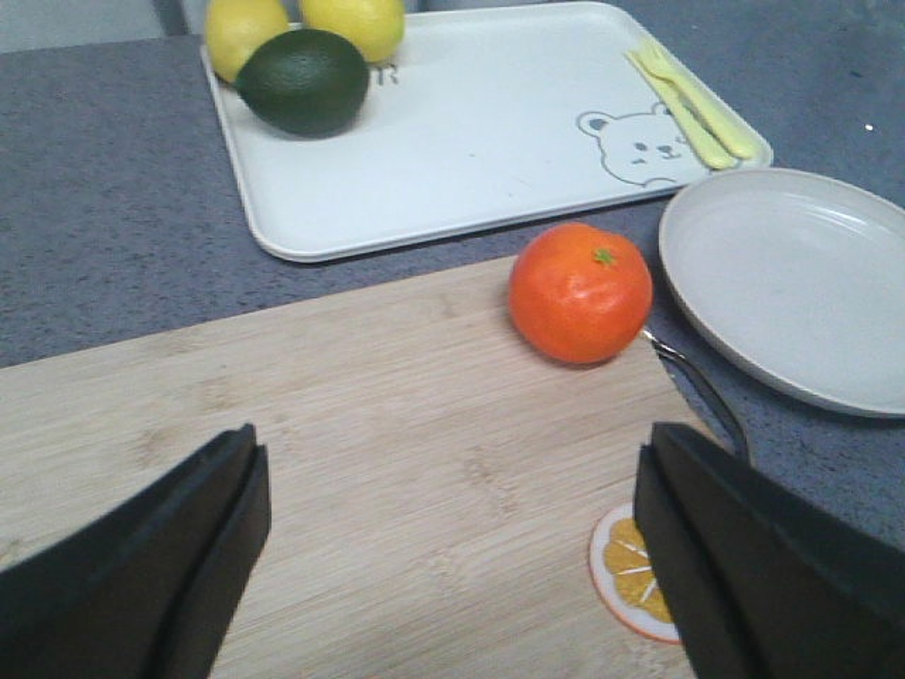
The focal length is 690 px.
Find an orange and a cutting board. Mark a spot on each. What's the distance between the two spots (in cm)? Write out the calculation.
Orange: at (580, 282), depth ≈ 33.2 cm
Cutting board: at (447, 463), depth ≈ 31.7 cm
Difference in the image plane ≈ 10.5 cm
Depth difference = 33.2 − 31.7 = 1.5 cm
Total distance = √(difference in the image plane² + depth difference²) = √(10.5² + 1.5²) = 10.6 cm
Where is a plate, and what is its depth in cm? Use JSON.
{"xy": [784, 260], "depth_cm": 44.3}
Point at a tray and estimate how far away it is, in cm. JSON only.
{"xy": [473, 137], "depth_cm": 50.3}
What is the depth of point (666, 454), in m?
0.105
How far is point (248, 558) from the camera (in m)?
0.108
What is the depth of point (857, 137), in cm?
55.9
